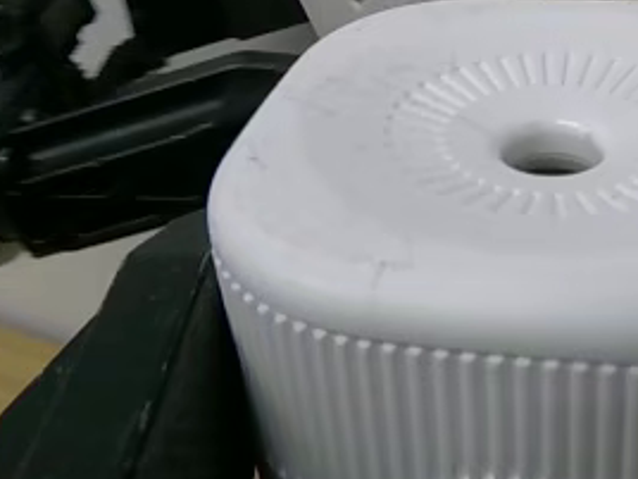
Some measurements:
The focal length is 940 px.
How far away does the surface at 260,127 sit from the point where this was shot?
0.086 m
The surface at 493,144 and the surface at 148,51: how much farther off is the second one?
0.143 m
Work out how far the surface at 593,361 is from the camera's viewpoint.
0.061 m
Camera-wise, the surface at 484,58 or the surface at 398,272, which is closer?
the surface at 398,272
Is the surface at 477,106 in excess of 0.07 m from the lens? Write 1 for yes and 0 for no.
1
